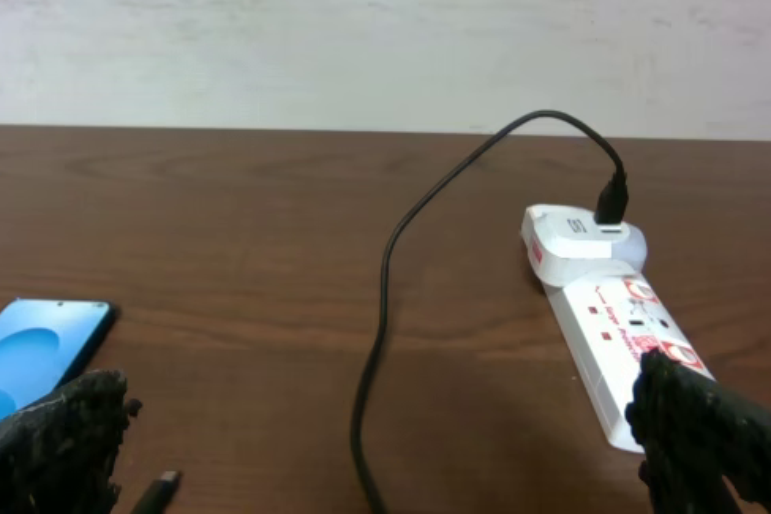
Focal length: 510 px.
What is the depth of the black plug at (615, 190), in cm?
32.1
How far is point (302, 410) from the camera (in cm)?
28.1
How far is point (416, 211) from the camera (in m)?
0.446
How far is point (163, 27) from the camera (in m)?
0.549
